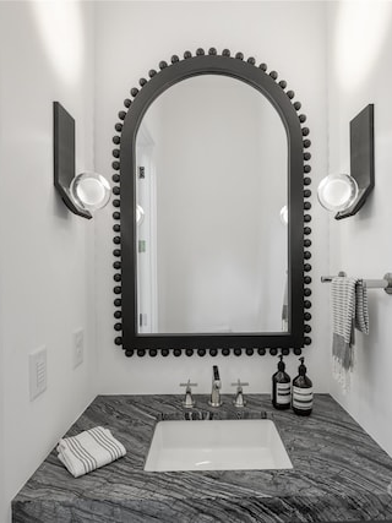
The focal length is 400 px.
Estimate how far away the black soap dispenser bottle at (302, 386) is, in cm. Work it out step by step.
Edge pixels: (303, 357), (301, 415)
Real size ≈ 19.3 cm
Apparent size = √((303 - 301)² + (415 - 357)²) = 58 px
Distance from the camera = focal length × real size / apparent size = 400 × 19.3 / 58 = 133.1 cm
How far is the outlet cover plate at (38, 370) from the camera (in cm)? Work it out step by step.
Edge pixels: (38, 348), (38, 396)
Real size ≈ 11.7 cm
Apparent size = 396 - 348 = 48 px
Distance from the camera = focal length × real size / apparent size = 400 × 11.7 / 48 = 97.5 cm
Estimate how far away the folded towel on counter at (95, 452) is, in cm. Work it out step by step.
Edge pixels: (61, 462), (116, 438)
Real size ≈ 15.7 cm
Apparent size = √((116 - 61)² + (462 - 438)²) = 60 px
Distance from the camera = focal length × real size / apparent size = 400 × 15.7 / 60 = 104.7 cm
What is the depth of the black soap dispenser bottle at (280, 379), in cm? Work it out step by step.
Edge pixels: (281, 354), (281, 409)
Real size ≈ 18.9 cm
Apparent size = 409 - 354 = 55 px
Distance from the camera = focal length × real size / apparent size = 400 × 18.9 / 55 = 137.5 cm
